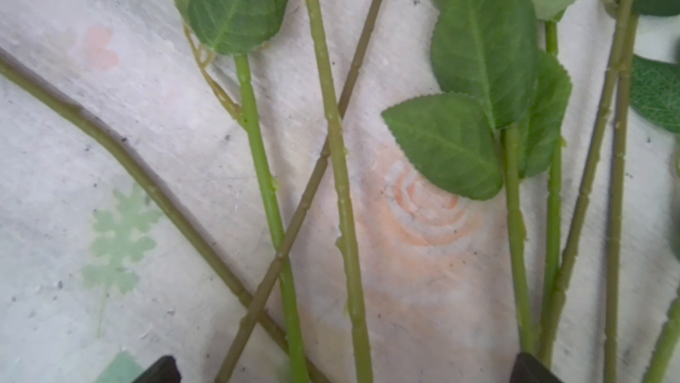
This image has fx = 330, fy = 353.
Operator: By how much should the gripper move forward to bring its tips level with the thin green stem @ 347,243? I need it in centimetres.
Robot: Close to 3 centimetres.
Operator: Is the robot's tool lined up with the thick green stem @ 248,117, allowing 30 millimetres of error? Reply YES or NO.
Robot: NO
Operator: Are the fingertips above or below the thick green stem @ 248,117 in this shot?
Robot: The fingertips appear below the thick green stem @ 248,117 in the shot.
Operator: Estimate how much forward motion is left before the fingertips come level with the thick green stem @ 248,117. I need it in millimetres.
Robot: About 52 millimetres, forward only.
